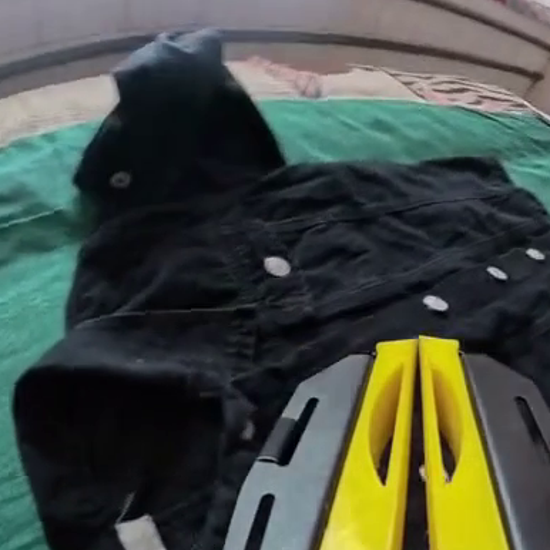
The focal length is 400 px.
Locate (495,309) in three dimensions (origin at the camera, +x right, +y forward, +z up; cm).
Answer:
(23.7, 38.9, -3.3)

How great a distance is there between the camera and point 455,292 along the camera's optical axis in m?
0.406

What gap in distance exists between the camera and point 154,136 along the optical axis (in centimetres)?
43.8

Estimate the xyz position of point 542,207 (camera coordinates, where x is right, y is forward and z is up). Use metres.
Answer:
(0.442, 0.581, 0.135)

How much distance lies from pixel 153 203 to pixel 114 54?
1.045m

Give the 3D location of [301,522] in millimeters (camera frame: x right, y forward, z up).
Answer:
(2, 67, -45)

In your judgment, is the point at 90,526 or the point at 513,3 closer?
the point at 90,526

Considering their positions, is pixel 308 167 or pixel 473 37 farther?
pixel 473 37

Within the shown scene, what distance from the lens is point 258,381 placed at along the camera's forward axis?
298mm

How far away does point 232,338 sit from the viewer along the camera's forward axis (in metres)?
0.331

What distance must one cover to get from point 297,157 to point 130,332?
0.347 m

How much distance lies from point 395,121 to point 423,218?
0.300 m

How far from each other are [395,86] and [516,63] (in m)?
1.932

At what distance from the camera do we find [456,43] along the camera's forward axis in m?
1.813

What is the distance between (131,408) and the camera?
0.272 m

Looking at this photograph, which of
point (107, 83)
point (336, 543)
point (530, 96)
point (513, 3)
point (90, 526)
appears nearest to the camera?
point (336, 543)

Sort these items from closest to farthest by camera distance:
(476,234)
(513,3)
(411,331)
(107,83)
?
(411,331)
(476,234)
(107,83)
(513,3)

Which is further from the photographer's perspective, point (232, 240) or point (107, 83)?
point (107, 83)

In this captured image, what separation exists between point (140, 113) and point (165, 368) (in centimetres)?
27.2

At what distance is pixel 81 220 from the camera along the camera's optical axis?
446 mm

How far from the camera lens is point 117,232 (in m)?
0.394

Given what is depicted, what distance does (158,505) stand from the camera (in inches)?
9.46

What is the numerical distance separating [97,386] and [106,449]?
42mm
